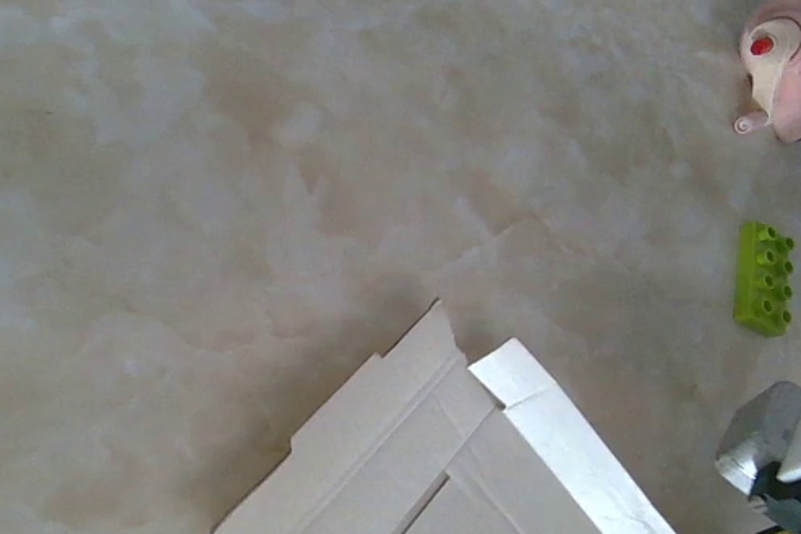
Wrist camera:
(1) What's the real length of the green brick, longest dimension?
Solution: Maybe 65 mm.
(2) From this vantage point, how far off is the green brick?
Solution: Depth: 365 mm.
